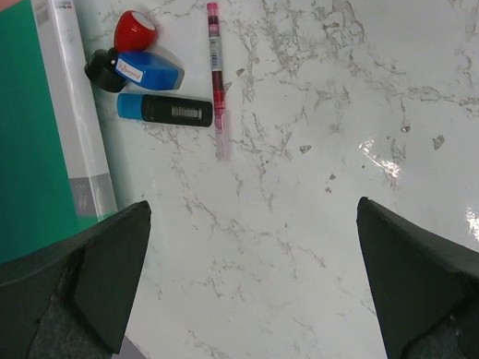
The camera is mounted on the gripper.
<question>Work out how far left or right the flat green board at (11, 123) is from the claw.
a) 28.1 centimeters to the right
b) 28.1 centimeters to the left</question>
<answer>b</answer>
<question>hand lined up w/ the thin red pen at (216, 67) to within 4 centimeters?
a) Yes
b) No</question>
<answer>b</answer>
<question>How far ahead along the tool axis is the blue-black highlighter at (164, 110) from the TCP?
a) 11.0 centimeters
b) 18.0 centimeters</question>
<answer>b</answer>
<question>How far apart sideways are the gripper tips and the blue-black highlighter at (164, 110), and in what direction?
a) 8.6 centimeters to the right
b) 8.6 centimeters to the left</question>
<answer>b</answer>
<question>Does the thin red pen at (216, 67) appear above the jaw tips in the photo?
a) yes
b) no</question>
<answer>a</answer>
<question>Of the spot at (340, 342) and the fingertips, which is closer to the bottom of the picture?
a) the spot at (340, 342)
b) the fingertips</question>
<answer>a</answer>
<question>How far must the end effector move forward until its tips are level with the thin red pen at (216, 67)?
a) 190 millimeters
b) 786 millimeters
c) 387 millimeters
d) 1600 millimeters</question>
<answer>a</answer>
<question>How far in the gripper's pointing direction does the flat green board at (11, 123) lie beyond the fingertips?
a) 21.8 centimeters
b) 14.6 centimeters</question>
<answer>a</answer>
